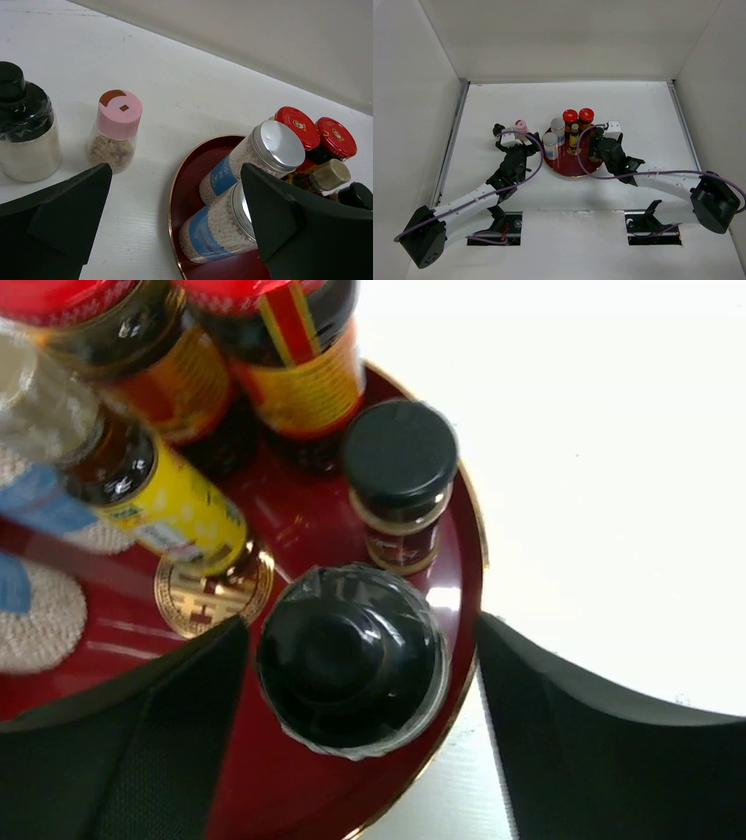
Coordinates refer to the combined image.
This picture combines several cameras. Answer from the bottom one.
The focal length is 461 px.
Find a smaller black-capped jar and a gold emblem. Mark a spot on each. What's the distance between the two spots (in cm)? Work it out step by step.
Smaller black-capped jar: at (398, 478), depth ≈ 15.2 cm
Gold emblem: at (211, 592), depth ≈ 25.9 cm
Gap in the image plane ≈ 11.0 cm
Depth gap = 25.9 - 15.2 = 10.7 cm
Total distance = √(gap in the image plane² + depth gap²) = √(11.0² + 10.7²) = 15.3 cm
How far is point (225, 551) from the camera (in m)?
0.233
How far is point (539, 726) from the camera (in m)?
0.090
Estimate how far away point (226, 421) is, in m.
0.241
